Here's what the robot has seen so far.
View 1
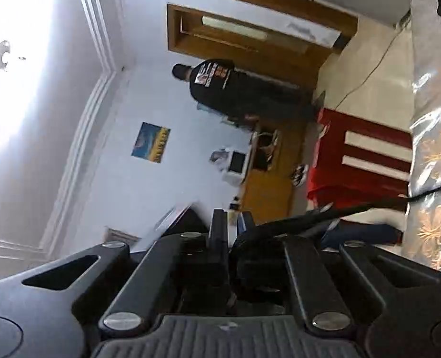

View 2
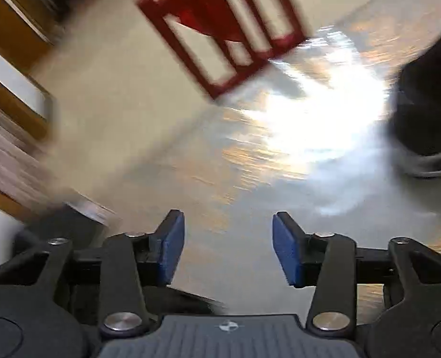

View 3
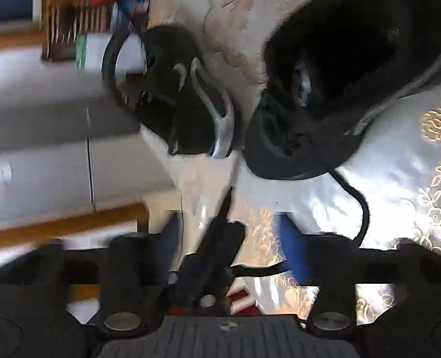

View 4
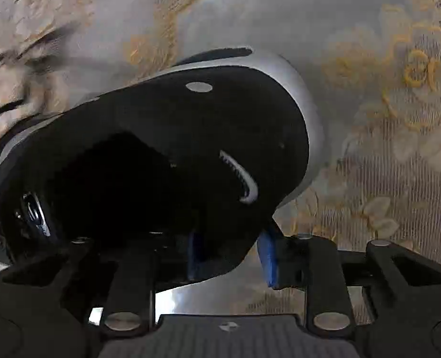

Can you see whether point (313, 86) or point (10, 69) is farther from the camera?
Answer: point (10, 69)
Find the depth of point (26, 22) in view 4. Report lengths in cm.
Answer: 27
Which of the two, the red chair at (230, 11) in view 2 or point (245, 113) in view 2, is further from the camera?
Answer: red chair at (230, 11) in view 2
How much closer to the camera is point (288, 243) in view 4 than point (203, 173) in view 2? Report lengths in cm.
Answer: 36
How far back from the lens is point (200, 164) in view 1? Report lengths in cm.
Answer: 395
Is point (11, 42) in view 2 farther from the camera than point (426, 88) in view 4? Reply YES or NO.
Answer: YES.
